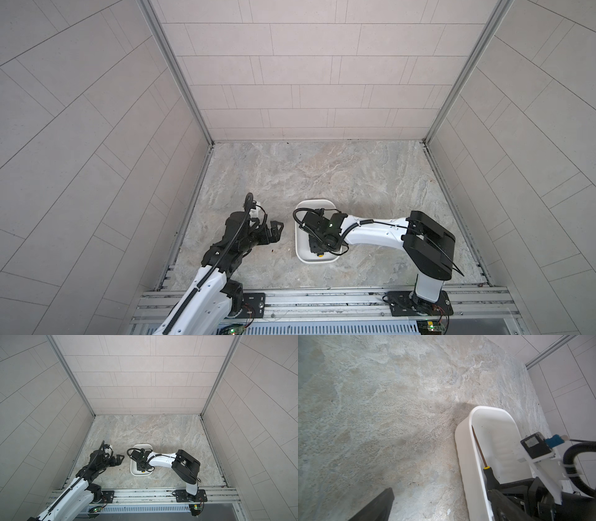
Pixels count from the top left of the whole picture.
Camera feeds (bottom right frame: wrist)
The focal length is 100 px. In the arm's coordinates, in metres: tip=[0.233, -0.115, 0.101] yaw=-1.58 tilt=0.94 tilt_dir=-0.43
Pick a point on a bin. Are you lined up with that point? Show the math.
Bin: at (464, 450)
Spot straight below the gripper: (416, 480)
Error right in the image ≈ 0.080 m
Error up in the image ≈ 0.048 m
Image right, in the arm's axes = (cos(yaw), sin(yaw)) = (cos(-1.58), sin(-1.58)) = (-0.009, -1.000)
Image up, in the arm's axes = (-sin(yaw), cos(yaw)) = (1.000, -0.009)
Move = error right × image right + error up × image up = 0.080 × (-0.009, -1.000) + 0.048 × (1.000, -0.009) = (0.047, -0.080) m
Target = tip + move = (0.233, -0.115) + (0.047, -0.080) = (0.280, -0.195) m
Length of the move = √(0.047² + (-0.080)²) = 0.093 m
Lined up (within 0.02 m)? 0.093 ≥ 0.02, so no
